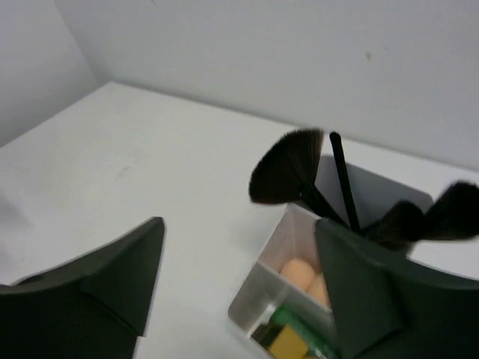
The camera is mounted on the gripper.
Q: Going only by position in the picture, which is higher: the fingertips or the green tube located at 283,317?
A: In the picture, the fingertips appear higher than the green tube located at 283,317.
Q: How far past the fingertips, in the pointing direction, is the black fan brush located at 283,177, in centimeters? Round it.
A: Close to 7 centimeters.
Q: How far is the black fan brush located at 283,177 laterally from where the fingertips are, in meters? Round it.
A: 0.03 meters right to line up with the black fan brush located at 283,177.
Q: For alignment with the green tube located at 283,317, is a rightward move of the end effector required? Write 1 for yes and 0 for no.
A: 1
